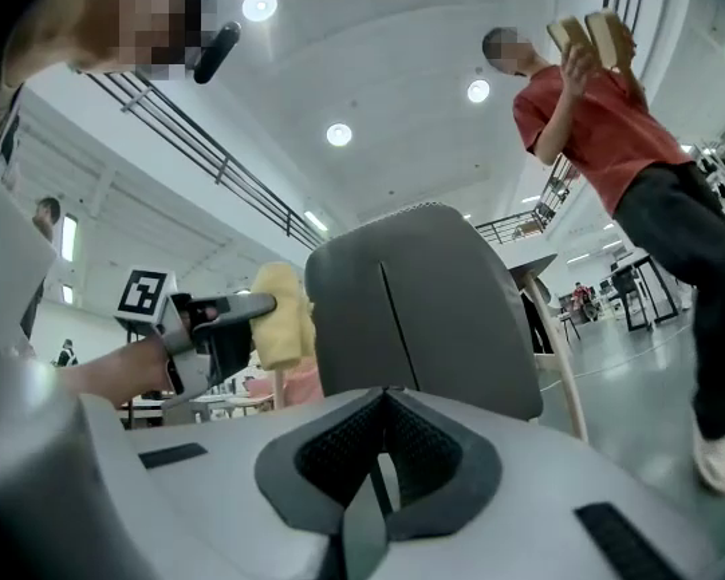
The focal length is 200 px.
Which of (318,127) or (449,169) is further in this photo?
(449,169)

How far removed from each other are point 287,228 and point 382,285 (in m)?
3.99

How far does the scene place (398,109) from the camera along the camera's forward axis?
4021 mm

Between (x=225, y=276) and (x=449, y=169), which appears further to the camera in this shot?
(x=449, y=169)

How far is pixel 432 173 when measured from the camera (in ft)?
20.18

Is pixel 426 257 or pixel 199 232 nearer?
pixel 426 257

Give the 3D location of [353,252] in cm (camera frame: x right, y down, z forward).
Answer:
(-1.8, -6.9, 36.8)

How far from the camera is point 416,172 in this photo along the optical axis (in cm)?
607.6

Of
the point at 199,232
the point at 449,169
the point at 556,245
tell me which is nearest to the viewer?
the point at 199,232

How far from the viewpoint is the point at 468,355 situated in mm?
288

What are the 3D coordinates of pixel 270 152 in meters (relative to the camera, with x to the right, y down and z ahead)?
(-2.240, -3.211, 4.049)

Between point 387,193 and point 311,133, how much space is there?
3456mm

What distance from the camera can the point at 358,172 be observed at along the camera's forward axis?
5.78 m

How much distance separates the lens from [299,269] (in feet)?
12.32

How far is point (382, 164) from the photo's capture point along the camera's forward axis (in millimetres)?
5634

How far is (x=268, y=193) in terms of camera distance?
348.1 centimetres

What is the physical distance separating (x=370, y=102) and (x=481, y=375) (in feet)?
18.96

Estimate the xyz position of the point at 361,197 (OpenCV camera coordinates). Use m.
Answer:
(-0.091, -3.297, 6.838)

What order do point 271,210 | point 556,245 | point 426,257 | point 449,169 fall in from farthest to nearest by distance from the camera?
point 449,169, point 556,245, point 271,210, point 426,257

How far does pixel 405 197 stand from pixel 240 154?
5.65 m

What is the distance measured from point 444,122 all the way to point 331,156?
3327mm

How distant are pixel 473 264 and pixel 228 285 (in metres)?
4.87

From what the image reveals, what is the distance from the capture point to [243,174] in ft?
10.22
